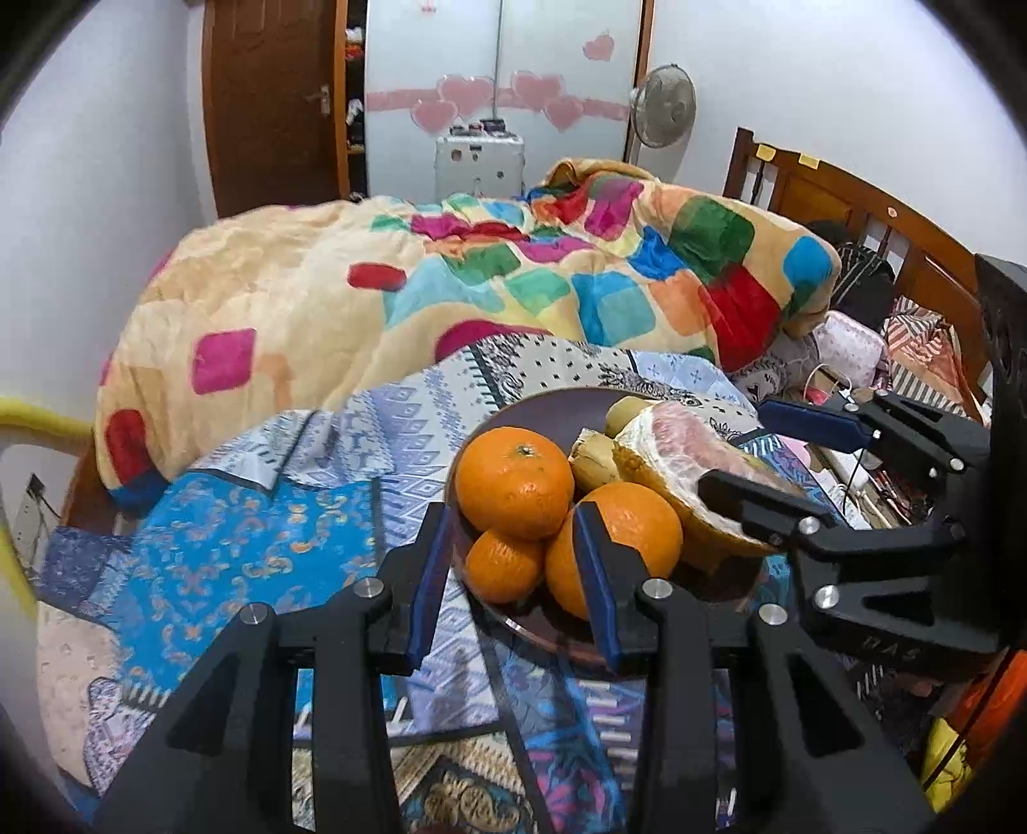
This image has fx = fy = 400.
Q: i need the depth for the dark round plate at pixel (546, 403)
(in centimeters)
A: Its depth is about 27.9 centimeters.
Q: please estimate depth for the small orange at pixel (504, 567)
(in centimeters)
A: Roughly 15.6 centimeters from the viewpoint.
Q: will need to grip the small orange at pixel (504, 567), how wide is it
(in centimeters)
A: Probably around 3.4 centimeters.
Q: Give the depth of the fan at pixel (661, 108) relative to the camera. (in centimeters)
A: Looks like 118.6 centimeters.
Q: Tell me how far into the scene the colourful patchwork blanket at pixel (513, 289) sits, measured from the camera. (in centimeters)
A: 50.8 centimeters or so.
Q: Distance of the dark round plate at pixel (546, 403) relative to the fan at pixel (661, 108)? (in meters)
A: 1.655 meters
